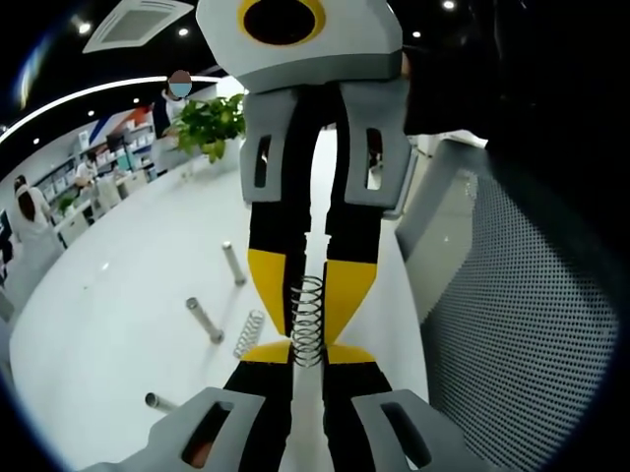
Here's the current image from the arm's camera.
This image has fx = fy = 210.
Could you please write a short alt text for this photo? Yellow-tipped grippers hold a coiled spring above a white table scattered with metal pins, in a brightly lit room.
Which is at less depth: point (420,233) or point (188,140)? Point (420,233), by the look of it.
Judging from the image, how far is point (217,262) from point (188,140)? Close to 56.0 centimetres.
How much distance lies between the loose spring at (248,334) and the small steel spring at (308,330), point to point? 11.1 centimetres or so.
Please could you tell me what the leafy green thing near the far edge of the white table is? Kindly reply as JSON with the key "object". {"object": "plant"}
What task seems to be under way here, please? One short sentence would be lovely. Two grippers seem to be handling a metal spring, perhaps passing it from one to the other or getting ready to fit it onto a pin.
